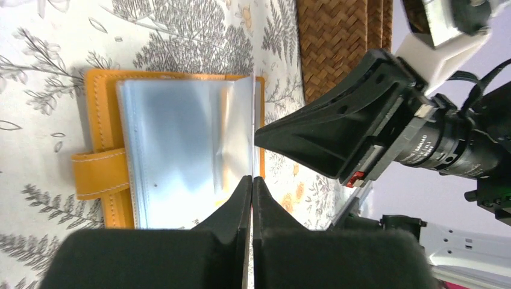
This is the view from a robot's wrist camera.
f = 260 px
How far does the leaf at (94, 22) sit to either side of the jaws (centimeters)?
7.9 cm left
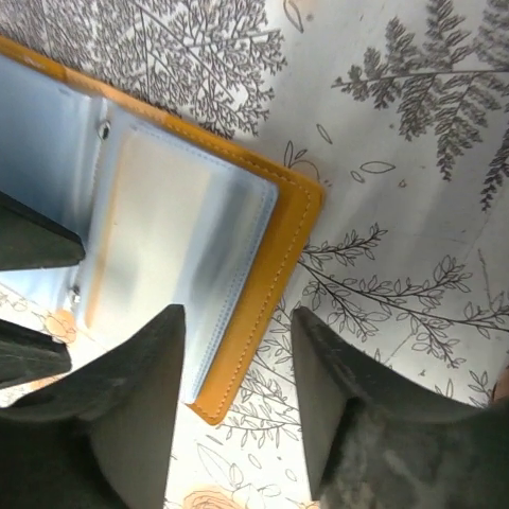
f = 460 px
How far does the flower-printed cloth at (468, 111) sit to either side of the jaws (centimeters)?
5.9 cm right
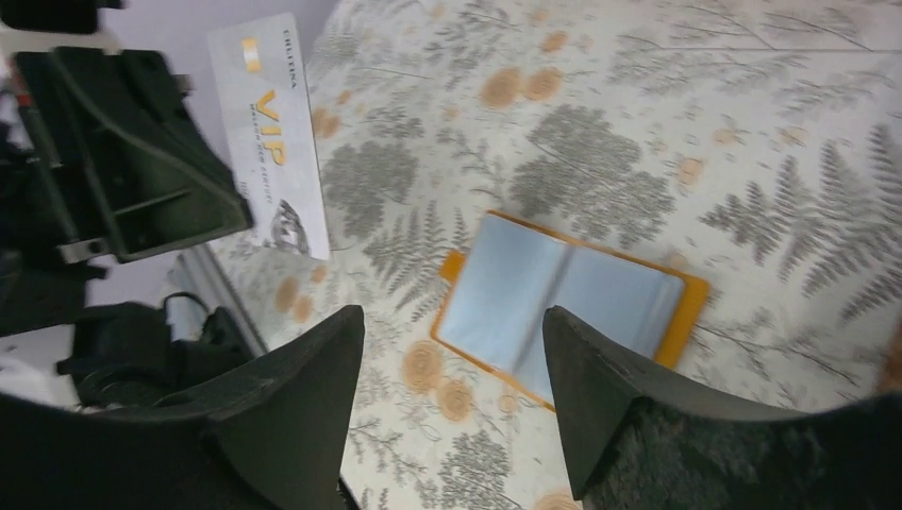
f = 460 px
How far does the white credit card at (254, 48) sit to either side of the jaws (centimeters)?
7.1 cm left
